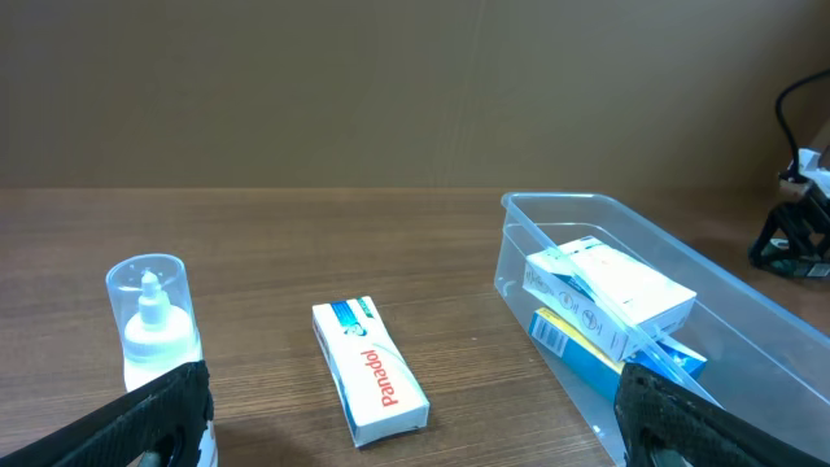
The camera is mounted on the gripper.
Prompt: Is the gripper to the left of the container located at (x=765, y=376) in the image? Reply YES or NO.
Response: YES.

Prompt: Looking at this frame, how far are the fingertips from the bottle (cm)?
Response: 14.5 cm.

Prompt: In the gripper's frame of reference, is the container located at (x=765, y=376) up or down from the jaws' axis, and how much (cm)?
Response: 14.9 cm down.

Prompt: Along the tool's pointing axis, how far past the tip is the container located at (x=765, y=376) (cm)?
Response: 15.1 cm.

